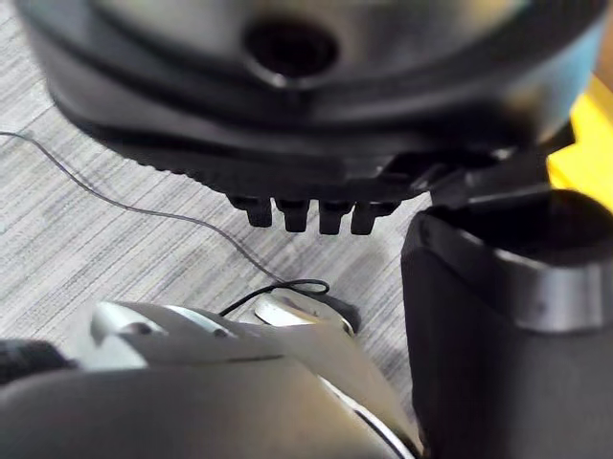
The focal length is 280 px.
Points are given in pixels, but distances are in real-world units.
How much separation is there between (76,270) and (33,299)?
0.11 metres

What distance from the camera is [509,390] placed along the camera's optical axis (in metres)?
0.05

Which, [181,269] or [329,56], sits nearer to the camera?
[329,56]

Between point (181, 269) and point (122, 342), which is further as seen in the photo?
point (181, 269)

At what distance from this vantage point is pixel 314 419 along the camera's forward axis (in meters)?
0.09

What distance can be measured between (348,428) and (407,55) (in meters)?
0.10

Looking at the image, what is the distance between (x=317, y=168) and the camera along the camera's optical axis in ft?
0.20

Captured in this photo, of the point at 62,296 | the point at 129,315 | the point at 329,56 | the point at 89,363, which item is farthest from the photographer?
the point at 62,296

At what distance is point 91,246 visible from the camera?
62.5 centimetres

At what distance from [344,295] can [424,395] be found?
574mm

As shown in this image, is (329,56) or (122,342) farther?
(122,342)

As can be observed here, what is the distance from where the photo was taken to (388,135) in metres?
0.05

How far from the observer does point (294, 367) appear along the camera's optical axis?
9.8 centimetres

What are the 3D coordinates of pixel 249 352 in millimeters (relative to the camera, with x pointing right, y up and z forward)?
(-24, -36, 97)

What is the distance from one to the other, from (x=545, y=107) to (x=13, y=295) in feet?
2.97

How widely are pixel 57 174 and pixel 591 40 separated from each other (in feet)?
2.83

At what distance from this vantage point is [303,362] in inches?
4.43

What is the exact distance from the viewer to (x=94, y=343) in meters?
0.08

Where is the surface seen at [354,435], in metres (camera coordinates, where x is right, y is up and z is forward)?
(0.011, -0.058, 0.088)

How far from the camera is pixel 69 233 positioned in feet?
2.05

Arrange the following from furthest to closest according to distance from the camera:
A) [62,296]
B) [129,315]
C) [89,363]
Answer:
[62,296] → [129,315] → [89,363]

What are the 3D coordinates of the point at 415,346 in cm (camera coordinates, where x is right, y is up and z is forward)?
(2.4, -2.5, 7.2)

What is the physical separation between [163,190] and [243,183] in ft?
2.16
